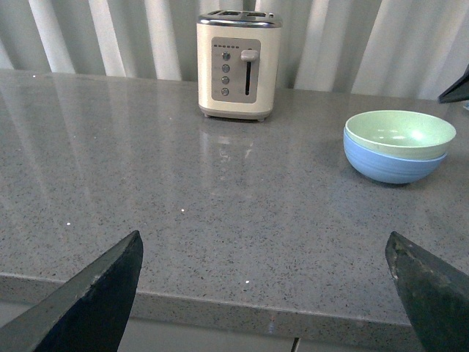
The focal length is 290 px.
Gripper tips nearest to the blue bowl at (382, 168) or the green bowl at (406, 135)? Looks like the blue bowl.
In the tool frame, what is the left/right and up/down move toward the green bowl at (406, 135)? It's 9.9 inches to the right and 3.6 inches down.
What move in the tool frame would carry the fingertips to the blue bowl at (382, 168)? Using the gripper's own axes, the move from the fingertips to the blue bowl at (382, 168) is 7.1 inches to the right, 4.0 inches down and 9.9 inches forward.
